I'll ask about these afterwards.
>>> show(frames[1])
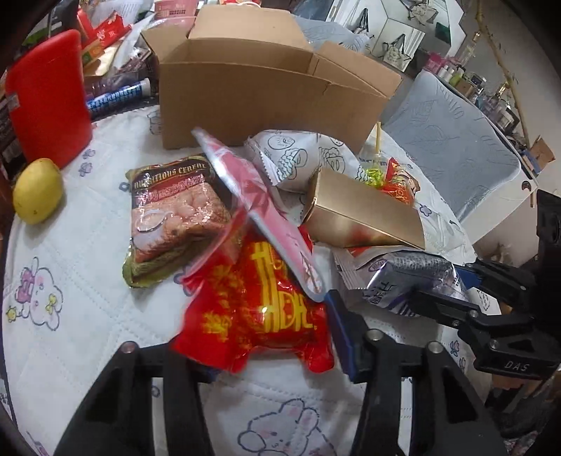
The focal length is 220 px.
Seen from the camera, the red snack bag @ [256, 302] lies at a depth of 96 millimetres.
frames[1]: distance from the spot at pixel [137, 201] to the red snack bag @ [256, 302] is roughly 91 millimetres
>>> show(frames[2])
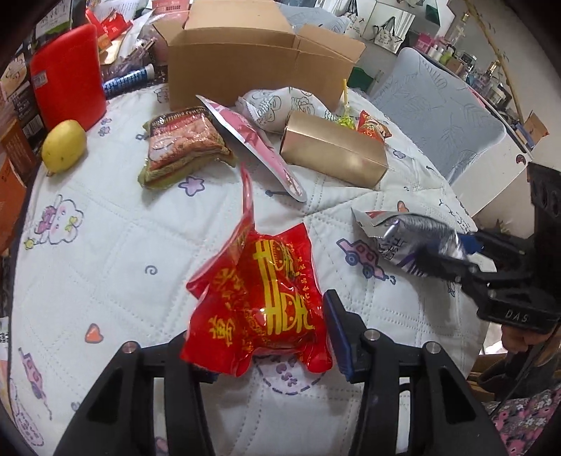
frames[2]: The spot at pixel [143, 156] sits 163 millimetres from the camera.
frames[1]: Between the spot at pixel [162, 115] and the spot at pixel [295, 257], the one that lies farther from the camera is the spot at pixel [162, 115].
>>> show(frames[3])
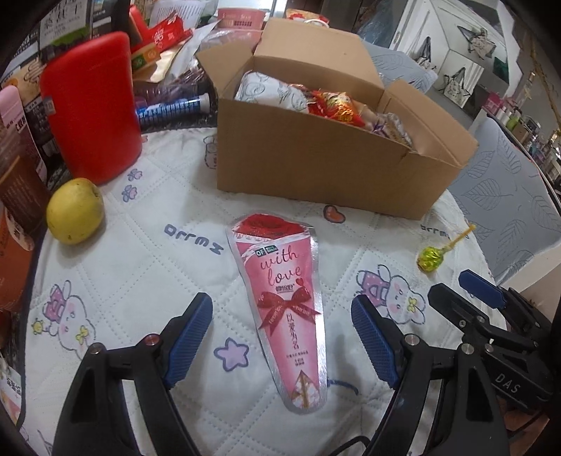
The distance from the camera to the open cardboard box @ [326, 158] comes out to 152 millimetres.
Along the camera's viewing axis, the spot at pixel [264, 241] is 159 millimetres out.
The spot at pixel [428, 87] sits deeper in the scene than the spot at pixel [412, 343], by 288 millimetres.
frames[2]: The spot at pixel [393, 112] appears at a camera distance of 547 millimetres.
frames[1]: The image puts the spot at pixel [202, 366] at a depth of 63 millimetres.
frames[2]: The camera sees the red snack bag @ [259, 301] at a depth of 95 millimetres.
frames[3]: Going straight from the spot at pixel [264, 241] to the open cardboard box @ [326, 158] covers 78 millimetres.
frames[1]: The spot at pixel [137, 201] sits 108 millimetres from the camera.
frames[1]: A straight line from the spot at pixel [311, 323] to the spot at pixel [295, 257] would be 36 millimetres long.
